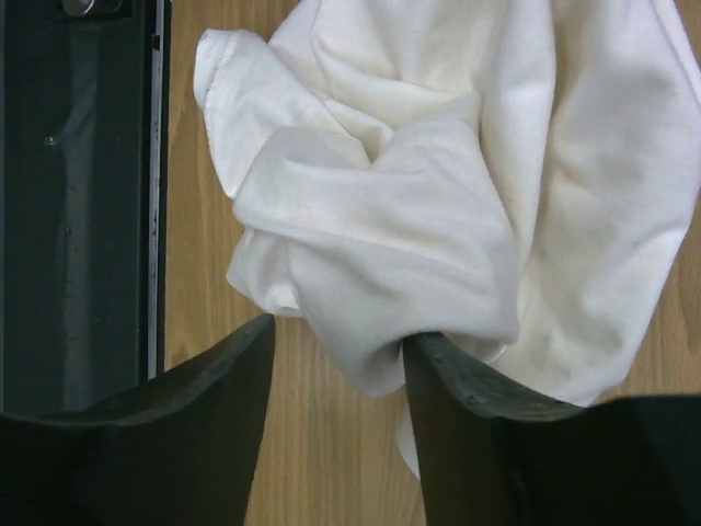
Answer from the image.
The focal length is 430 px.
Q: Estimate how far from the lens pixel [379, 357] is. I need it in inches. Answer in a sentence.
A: Pixel [379, 357] lies at roughly 5.4 inches from the camera.
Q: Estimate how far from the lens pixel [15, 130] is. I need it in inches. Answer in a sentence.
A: Pixel [15, 130] lies at roughly 13.0 inches from the camera.
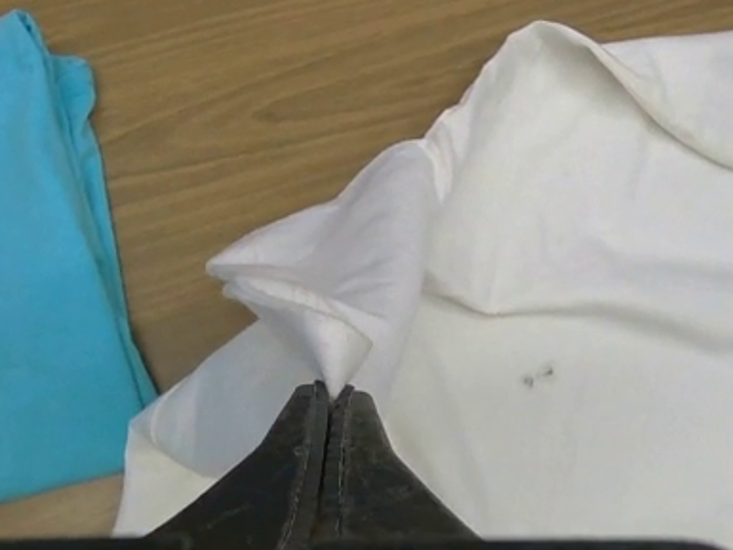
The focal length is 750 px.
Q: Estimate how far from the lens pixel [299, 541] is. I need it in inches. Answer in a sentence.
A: Pixel [299, 541] lies at roughly 2.9 inches from the camera.
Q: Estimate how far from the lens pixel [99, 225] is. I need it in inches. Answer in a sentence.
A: Pixel [99, 225] lies at roughly 13.3 inches from the camera.
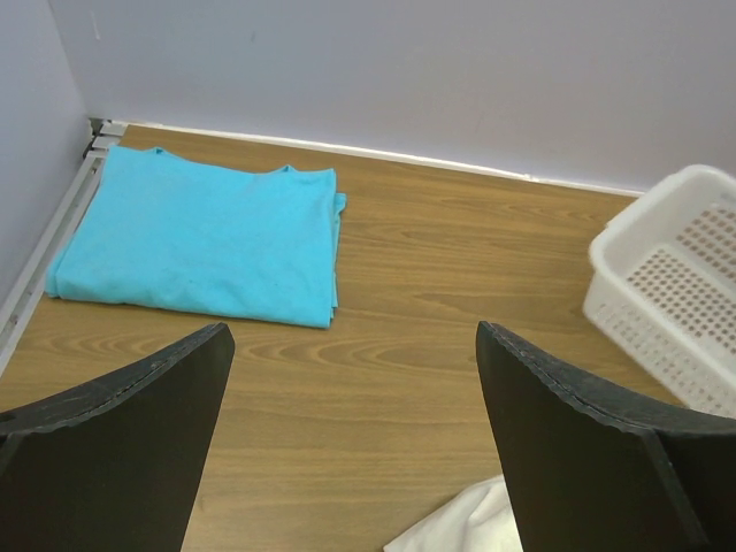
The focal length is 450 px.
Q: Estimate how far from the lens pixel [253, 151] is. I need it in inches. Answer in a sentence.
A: Pixel [253, 151] lies at roughly 23.2 inches from the camera.
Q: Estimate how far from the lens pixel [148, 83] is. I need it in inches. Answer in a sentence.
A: Pixel [148, 83] lies at roughly 21.7 inches from the camera.
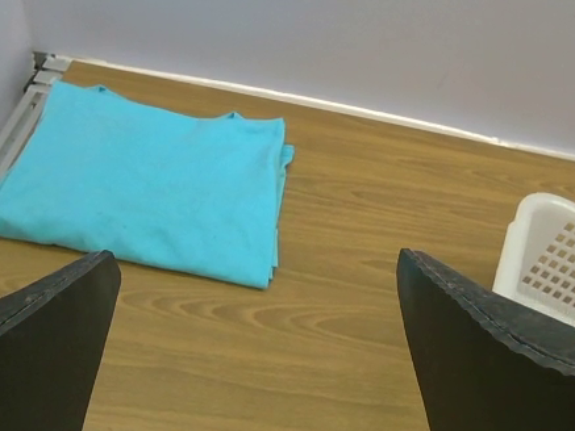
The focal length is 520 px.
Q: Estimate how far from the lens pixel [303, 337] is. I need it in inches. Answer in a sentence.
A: Pixel [303, 337] lies at roughly 17.5 inches from the camera.
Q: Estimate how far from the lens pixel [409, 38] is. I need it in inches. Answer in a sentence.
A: Pixel [409, 38] lies at roughly 23.9 inches from the camera.
